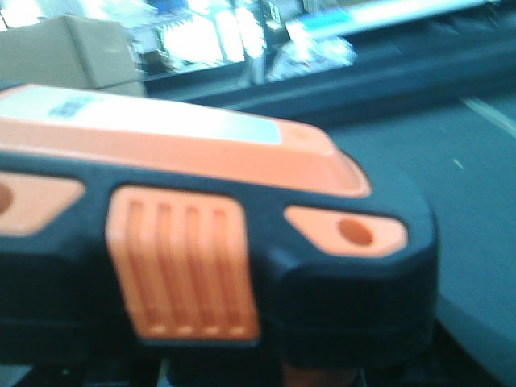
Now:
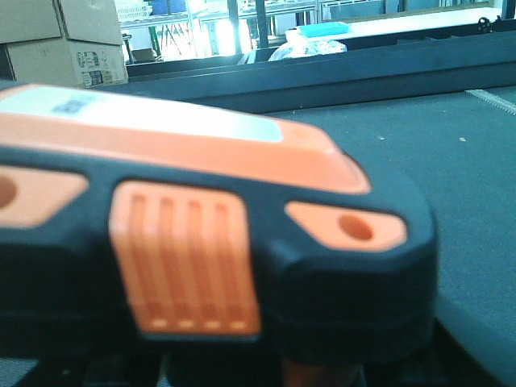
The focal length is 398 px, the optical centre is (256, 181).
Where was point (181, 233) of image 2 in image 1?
moved
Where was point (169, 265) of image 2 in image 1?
moved
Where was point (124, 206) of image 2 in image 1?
moved
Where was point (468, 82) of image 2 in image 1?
[465, 93]
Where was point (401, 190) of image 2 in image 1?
on the gripper
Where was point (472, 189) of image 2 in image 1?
[464, 218]
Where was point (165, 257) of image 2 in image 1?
moved
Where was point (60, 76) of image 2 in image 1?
hidden
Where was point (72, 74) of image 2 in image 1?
hidden
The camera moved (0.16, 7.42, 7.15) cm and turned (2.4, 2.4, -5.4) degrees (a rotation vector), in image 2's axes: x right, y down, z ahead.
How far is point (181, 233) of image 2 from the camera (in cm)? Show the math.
Same point in image 1: it moved, so can't triangulate
Depth ≈ 6.0 cm
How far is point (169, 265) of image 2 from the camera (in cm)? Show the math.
Same point in image 1: it moved, so can't triangulate
Depth ≈ 6.1 cm
